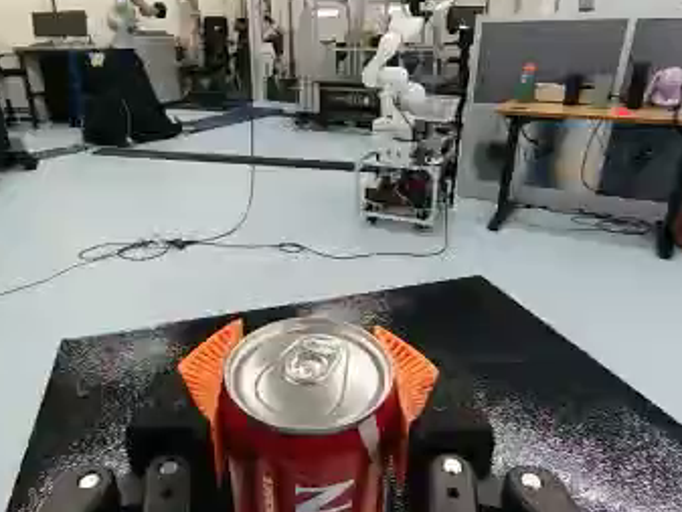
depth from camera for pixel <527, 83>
I'd say 306.4cm.

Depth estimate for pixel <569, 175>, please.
Estimated at 339.6cm.

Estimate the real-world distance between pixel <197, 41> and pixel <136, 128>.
The distance is about 323.2cm.

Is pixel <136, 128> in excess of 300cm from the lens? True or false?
True.

